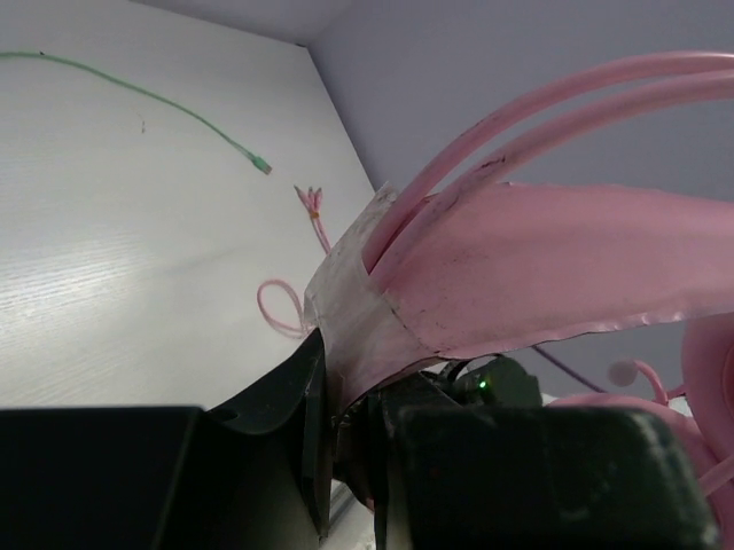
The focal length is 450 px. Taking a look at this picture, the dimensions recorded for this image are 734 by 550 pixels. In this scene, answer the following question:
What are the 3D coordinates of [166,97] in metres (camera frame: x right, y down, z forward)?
(-0.266, -0.240, 0.582)

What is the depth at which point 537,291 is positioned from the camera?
0.089 meters

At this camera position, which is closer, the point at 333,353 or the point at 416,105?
the point at 333,353

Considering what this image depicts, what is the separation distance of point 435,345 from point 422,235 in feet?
0.082

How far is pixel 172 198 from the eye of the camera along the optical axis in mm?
536

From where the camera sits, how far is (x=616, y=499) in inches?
1.24

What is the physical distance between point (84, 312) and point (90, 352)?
3.8cm

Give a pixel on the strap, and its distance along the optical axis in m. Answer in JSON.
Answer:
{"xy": [516, 276], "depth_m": 0.091}

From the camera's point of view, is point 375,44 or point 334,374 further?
point 375,44

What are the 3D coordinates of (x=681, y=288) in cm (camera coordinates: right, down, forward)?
(6.3, 0.1, 8.9)

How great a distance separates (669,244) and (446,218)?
48mm

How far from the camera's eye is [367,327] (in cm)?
9.4

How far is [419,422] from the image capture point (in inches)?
1.39

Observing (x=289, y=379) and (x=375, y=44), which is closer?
(x=289, y=379)

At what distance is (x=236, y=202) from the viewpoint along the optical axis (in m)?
0.612

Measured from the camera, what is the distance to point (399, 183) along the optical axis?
899 millimetres

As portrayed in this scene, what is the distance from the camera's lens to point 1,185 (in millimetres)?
399

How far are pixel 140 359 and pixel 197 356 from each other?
6.2 cm
